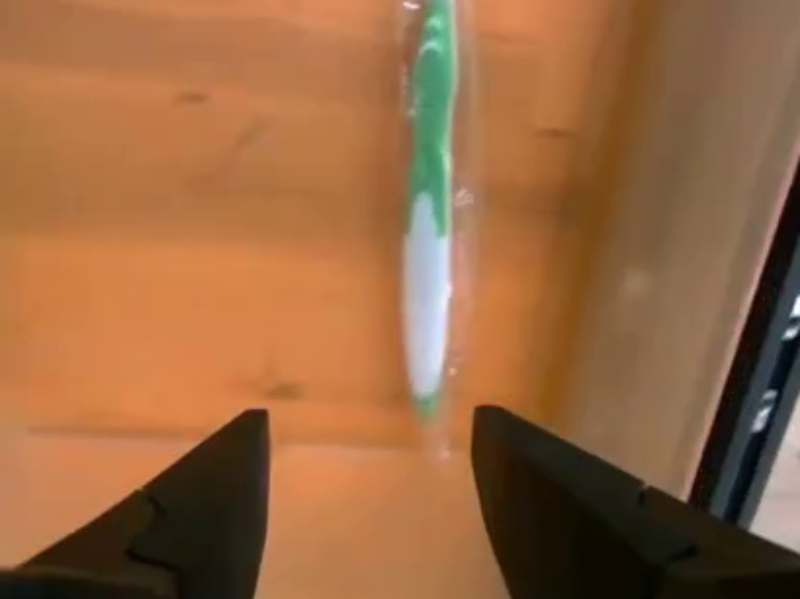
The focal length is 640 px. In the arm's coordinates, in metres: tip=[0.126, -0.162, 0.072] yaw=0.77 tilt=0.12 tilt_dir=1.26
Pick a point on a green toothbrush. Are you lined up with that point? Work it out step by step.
Green toothbrush: pixel (427, 204)
Where the gripper would land: (327, 299)
Gap right in the image ≈ 0.029 m
Gap up in the image ≈ 0.027 m
Image right, in the arm's axes = (cos(yaw), sin(yaw)) = (cos(0.77), sin(0.77)) = (0.718, 0.696)
Image up, in the arm's axes = (-sin(yaw), cos(yaw)) = (-0.696, 0.718)
Move = gap right × image right + gap up × image up = 0.029 × (0.718, 0.696) + 0.027 × (-0.696, 0.718) = (0.002, 0.040) m
Target = tip + move = (0.126, -0.162) + (0.002, 0.040) = (0.128, -0.122) m
Length of the move = √(0.002² + 0.040²) = 0.040 m
Lined up (within 0.02 m)? 0.040 ≥ 0.02, so no
